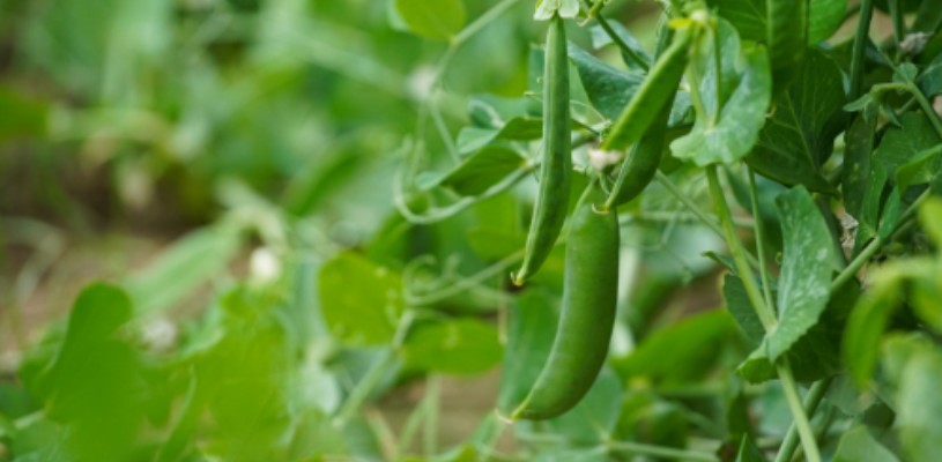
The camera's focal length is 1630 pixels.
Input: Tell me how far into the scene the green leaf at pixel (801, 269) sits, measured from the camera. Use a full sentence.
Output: The distance from the camera to the green leaf at pixel (801, 269) is 48.8 centimeters.
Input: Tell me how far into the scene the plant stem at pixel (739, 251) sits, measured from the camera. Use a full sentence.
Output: The distance from the camera to the plant stem at pixel (739, 251) is 49.3 centimeters.
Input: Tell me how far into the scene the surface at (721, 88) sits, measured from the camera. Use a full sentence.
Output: The distance from the camera to the surface at (721, 88) is 47.9 centimeters.
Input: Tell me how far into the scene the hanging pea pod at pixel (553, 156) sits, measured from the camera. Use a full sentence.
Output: The distance from the camera to the hanging pea pod at pixel (553, 156) is 49.3 centimeters.
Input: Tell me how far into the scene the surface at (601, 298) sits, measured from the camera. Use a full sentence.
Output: The distance from the camera to the surface at (601, 298) is 50.4 centimeters.
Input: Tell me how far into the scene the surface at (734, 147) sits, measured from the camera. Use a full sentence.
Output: The distance from the camera to the surface at (734, 147) is 46.8 centimeters.
